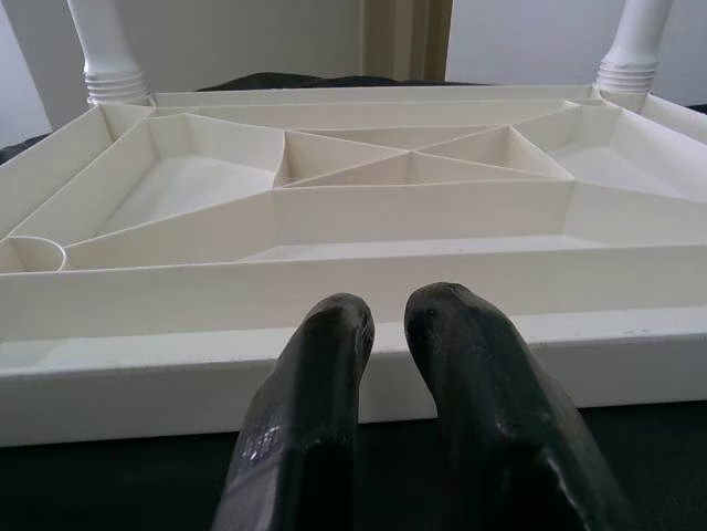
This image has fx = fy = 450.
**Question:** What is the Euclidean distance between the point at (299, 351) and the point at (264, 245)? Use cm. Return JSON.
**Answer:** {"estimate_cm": 13.0}

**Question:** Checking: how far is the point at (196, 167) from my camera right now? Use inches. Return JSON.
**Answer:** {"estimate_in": 10.1}

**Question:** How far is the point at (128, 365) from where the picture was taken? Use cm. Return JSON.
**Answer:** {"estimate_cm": 10.6}

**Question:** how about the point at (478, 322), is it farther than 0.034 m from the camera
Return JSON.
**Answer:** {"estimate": true}

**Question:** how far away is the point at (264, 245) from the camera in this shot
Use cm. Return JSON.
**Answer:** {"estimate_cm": 19.4}

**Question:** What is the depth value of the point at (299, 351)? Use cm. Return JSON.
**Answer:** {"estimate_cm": 7.0}

